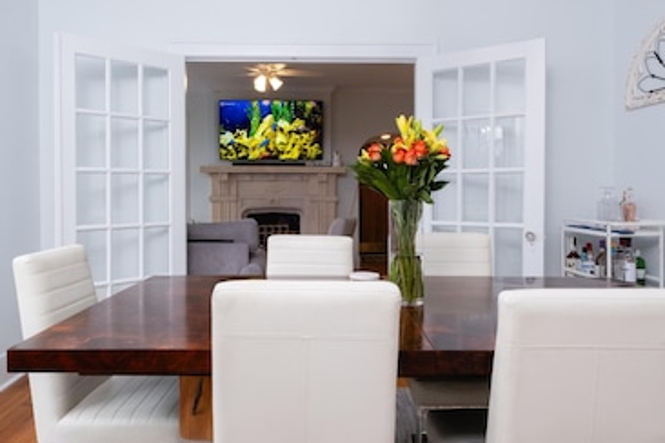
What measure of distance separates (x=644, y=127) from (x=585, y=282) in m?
1.51

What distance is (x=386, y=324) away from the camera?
111cm

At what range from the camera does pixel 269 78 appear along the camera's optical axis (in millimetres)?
6128

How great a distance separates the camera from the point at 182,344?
1319 mm

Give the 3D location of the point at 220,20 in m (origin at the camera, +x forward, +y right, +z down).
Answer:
(3.33, -0.72, -1.30)

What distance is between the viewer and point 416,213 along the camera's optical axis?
1721 millimetres

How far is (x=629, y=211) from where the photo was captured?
3062mm

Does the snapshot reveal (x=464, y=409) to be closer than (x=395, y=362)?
No

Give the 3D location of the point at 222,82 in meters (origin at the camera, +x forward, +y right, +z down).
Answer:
(6.94, -1.47, -1.87)

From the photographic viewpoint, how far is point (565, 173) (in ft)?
11.4

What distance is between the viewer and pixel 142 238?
128 inches

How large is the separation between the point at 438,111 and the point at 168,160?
5.78 feet

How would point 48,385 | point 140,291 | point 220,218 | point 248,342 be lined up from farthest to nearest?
point 220,218, point 140,291, point 48,385, point 248,342

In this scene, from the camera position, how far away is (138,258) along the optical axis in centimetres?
325

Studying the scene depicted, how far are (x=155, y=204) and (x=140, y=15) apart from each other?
122 cm

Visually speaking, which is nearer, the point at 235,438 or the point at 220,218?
the point at 235,438

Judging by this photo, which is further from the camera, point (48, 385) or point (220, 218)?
point (220, 218)

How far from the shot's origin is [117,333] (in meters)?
1.42

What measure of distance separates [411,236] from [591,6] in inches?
106

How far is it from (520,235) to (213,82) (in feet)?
16.6

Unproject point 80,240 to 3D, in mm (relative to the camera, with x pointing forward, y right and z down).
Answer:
(3105, -1477, 103)

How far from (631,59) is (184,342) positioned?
127 inches

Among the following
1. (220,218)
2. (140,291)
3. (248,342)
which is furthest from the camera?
(220,218)
